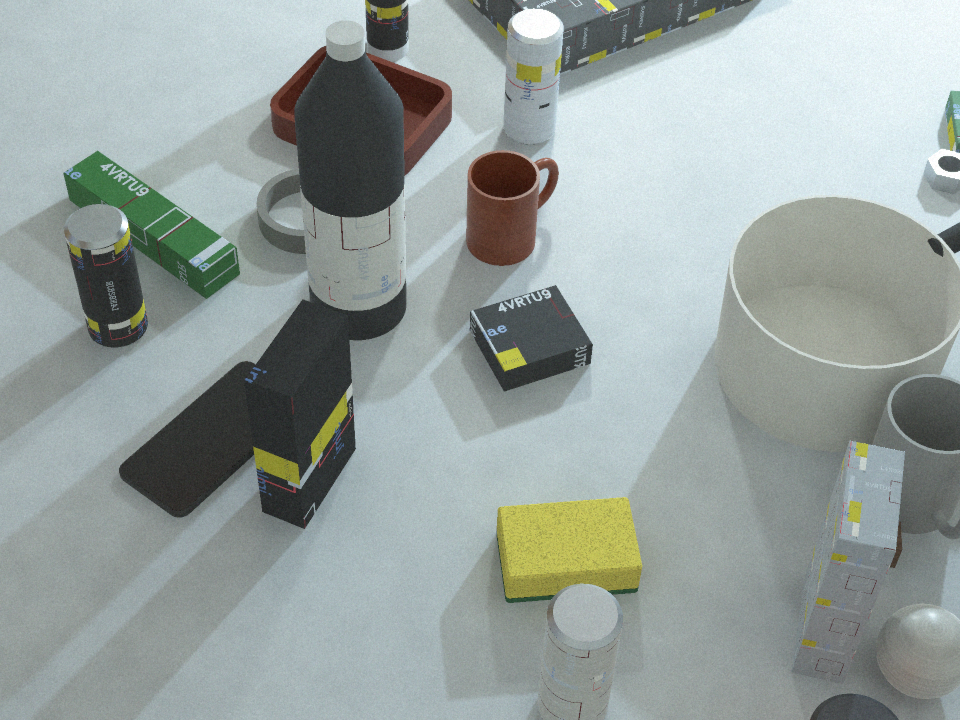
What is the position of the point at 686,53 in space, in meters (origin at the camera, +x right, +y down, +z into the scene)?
(0.220, -0.327, 1.719)

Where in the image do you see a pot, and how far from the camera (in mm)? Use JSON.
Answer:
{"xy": [833, 310], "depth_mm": 1479}

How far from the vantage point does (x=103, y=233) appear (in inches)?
52.72

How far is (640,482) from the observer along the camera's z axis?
1.35 m

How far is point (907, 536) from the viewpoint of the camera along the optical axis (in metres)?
1.32

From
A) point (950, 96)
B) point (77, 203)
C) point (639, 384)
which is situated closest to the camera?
point (639, 384)

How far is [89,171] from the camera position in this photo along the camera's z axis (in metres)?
1.52

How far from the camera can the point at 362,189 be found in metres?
1.31

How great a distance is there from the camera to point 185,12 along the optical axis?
1.74 meters

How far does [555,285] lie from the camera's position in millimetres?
1458

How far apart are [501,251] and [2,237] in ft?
1.55

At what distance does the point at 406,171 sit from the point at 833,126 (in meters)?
0.44

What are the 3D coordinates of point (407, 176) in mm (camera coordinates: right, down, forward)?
(-71, -181, 1586)

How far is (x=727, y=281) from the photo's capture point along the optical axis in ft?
4.49

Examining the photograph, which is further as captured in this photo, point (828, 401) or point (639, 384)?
point (639, 384)

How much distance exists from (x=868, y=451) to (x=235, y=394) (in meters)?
0.55

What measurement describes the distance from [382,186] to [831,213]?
1.342ft

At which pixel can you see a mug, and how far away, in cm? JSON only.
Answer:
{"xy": [505, 219], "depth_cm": 146.4}

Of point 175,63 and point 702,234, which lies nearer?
point 702,234
